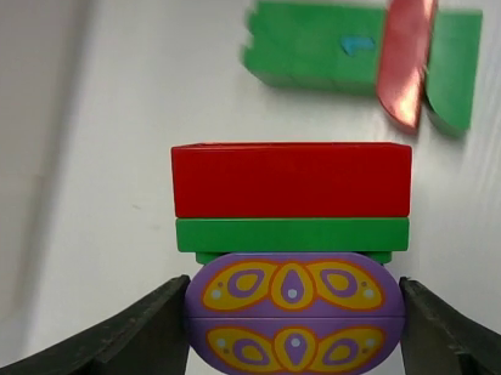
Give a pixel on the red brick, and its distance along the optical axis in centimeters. <291, 180>, 12.5cm
